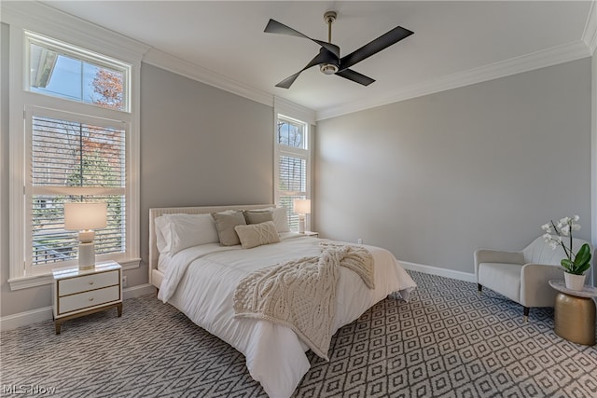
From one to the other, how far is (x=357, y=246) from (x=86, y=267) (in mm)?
2859

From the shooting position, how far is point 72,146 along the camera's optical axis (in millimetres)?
2748

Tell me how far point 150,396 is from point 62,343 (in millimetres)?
1233

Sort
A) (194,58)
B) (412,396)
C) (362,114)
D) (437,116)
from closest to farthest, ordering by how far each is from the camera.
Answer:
(412,396)
(194,58)
(437,116)
(362,114)

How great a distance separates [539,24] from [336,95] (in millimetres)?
2747

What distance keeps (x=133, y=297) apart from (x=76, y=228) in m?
1.23

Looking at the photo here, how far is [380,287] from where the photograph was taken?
2693 mm

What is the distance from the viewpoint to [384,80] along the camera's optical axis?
4.09m

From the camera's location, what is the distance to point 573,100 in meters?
3.15

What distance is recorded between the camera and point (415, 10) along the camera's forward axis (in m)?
2.51

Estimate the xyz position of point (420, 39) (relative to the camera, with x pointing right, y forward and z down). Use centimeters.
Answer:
(142, 298, -186)

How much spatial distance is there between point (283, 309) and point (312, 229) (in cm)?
411

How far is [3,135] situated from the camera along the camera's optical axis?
7.82ft

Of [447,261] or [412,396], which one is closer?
[412,396]

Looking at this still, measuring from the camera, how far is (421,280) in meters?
3.94

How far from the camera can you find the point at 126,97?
316 centimetres

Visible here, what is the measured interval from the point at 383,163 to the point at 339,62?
2.54 metres

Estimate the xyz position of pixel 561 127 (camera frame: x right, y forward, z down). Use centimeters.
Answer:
(331, 322, -91)

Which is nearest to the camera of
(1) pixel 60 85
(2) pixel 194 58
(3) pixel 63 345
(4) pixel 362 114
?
(3) pixel 63 345

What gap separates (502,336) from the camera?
238 cm

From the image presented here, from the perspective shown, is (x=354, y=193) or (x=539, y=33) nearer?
(x=539, y=33)

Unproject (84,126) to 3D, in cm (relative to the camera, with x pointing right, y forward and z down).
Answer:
(-237, 283, -81)

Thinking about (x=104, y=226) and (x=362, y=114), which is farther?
(x=362, y=114)
